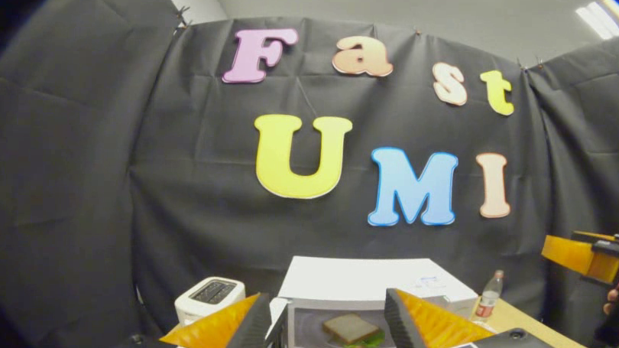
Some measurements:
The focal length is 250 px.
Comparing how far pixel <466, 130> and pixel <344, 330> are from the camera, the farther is pixel <466, 130>.
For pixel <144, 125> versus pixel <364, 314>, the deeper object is pixel <144, 125>.
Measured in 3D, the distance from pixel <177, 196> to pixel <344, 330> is 732 mm.
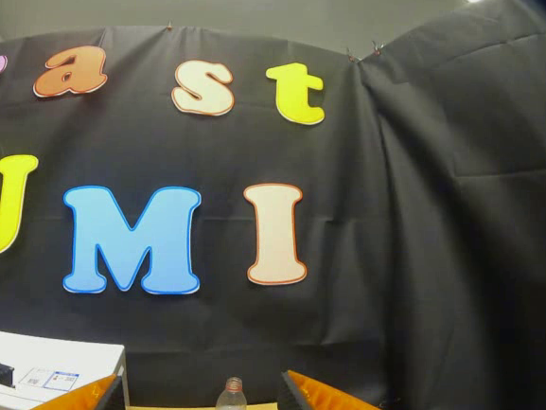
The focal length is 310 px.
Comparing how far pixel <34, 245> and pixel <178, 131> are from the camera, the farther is pixel <178, 131>.
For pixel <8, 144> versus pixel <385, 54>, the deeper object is pixel <385, 54>.
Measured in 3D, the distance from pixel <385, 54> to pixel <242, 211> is 805 mm.
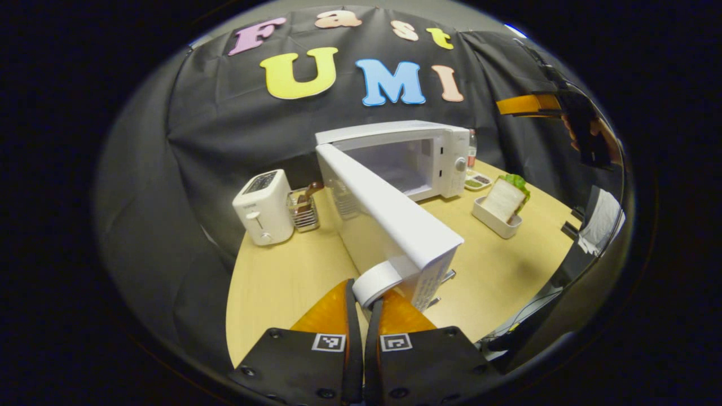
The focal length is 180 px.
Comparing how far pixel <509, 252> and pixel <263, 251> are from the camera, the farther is pixel <263, 251>.
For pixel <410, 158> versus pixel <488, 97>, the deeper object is pixel <488, 97>.
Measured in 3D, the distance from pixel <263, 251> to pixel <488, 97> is 1537 mm.
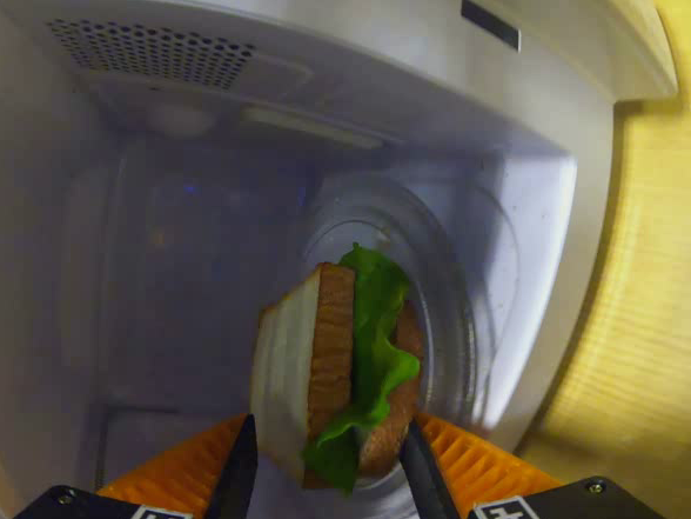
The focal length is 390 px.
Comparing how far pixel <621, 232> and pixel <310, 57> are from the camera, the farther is pixel <621, 232>.
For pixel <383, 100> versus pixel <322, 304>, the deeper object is pixel <322, 304>.
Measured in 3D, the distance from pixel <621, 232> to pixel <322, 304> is 139 mm.
